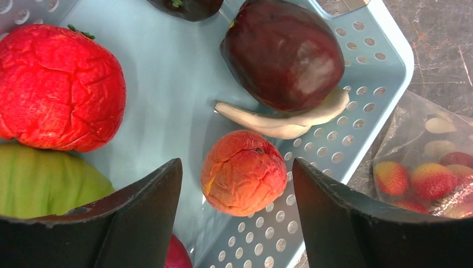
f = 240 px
- left or right from the jaws to the food at x=63, y=91: Left
- distance, fingertips to the green cabbage: 3.7 in
- the light blue basket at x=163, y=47 left-right offset relative to the gripper: Left: 2.2 in
- the light blue basket forward offset from fingertips along the gripper's axis: 3.3 in
